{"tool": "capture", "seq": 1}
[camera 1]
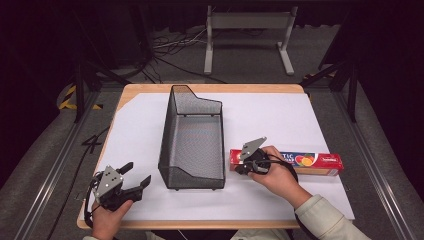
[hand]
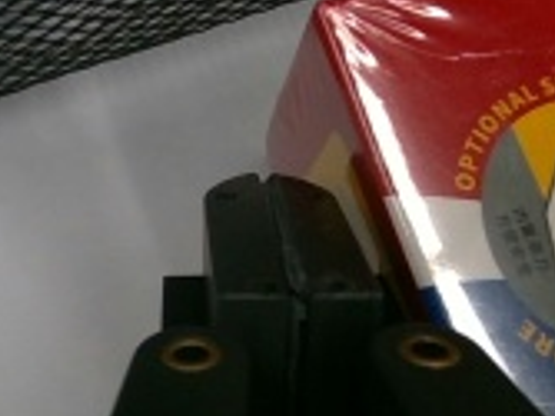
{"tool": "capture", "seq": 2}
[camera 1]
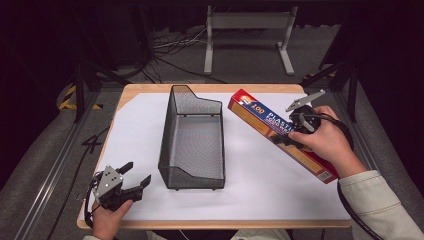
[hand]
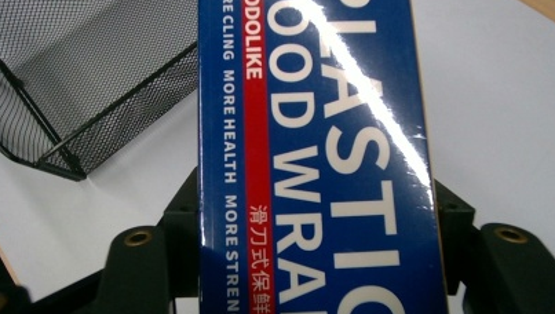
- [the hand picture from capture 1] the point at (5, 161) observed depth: 135 mm
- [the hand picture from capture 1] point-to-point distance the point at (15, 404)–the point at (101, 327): 20 mm
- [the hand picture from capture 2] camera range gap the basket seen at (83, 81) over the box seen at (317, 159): 224 mm
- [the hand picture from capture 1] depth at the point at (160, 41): 142 mm
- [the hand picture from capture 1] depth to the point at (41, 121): 138 mm
